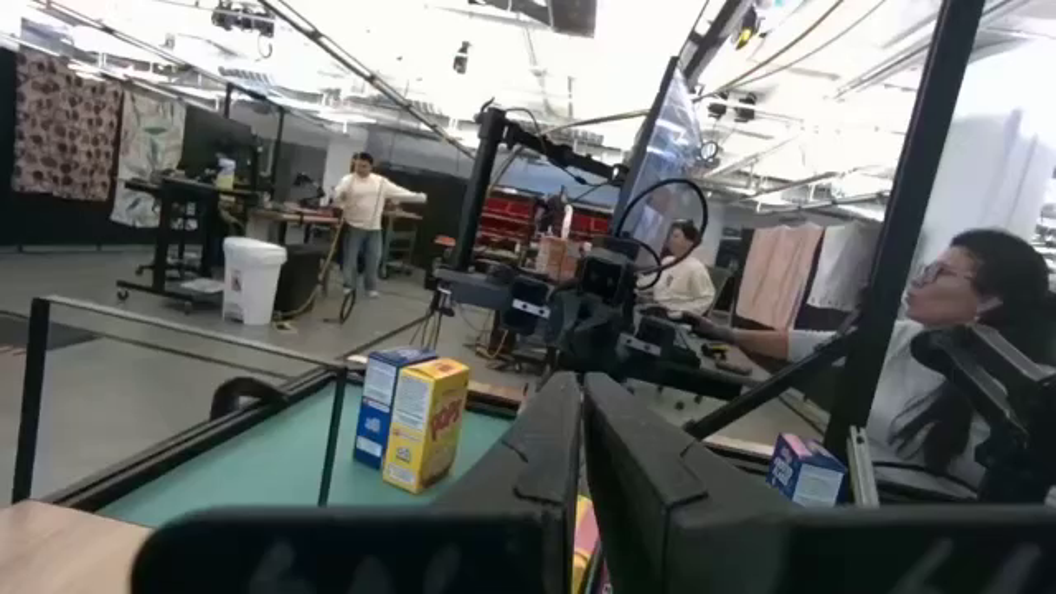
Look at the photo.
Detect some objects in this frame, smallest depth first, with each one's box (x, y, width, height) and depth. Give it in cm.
- blue cereal box: [766, 434, 80, 73]; 49.9 cm
- yellow cereal box: [383, 358, 86, 135]; 52.3 cm
- blue cereal box: [353, 346, 83, 123]; 56.4 cm
- white trash bin: [223, 238, 64, 87]; 376.8 cm
- black computer monitor: [180, 107, 77, 75]; 413.4 cm
- patterned white cloth: [111, 92, 75, 136]; 420.7 cm
- black trash bin: [274, 244, 53, 70]; 422.3 cm
- patterned brown cloth: [12, 50, 110, 151]; 427.0 cm

